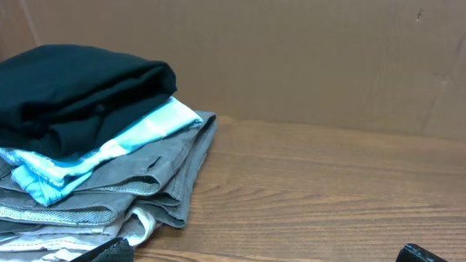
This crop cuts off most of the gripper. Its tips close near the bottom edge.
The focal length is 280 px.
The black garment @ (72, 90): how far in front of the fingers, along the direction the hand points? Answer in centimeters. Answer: 21.0cm.
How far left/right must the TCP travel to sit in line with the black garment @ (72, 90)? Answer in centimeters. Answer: Left: 19.9cm.
